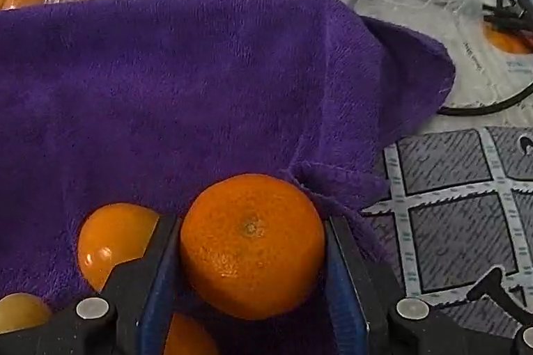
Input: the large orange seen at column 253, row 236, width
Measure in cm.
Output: 3.7
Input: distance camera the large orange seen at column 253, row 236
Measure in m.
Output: 0.102
